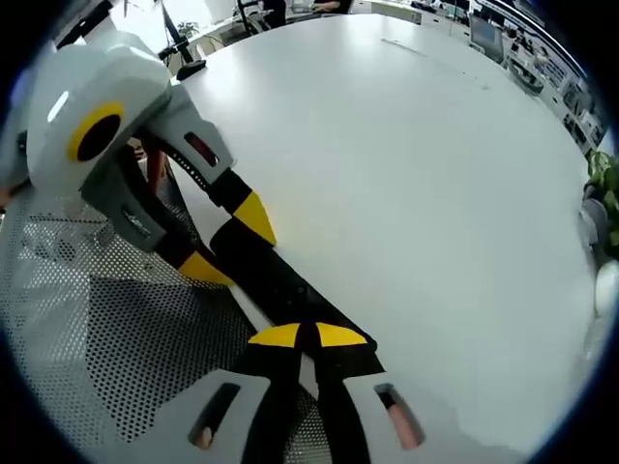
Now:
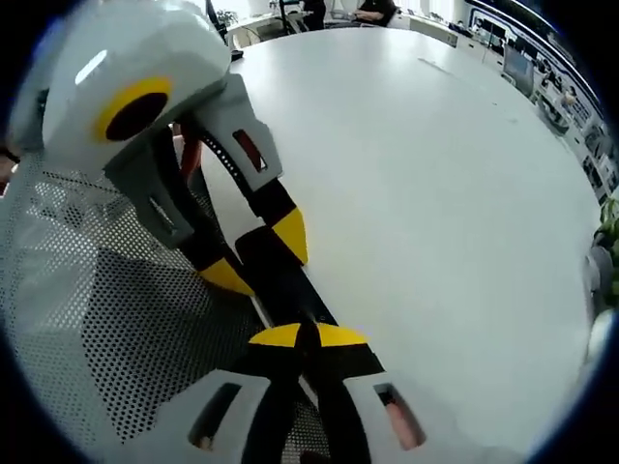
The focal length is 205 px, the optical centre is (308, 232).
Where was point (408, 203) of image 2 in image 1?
[382, 179]
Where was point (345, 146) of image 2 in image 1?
[312, 133]
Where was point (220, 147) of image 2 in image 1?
[175, 151]
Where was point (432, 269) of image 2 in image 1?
[416, 241]
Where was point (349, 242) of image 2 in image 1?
[325, 225]
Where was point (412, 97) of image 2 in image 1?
[377, 76]
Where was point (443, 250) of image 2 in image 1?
[425, 221]
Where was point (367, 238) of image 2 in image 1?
[343, 219]
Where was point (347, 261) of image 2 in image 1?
[326, 245]
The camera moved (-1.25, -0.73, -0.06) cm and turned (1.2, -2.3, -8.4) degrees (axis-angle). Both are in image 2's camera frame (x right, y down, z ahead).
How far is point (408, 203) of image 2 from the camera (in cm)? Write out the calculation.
In image 1: (382, 179)
Lens distortion: too large to triangulate
Estimated depth ~ 17.3 cm
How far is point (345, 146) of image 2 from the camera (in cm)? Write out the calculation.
In image 1: (312, 133)
Lens distortion: too large to triangulate
Estimated depth ~ 20.9 cm
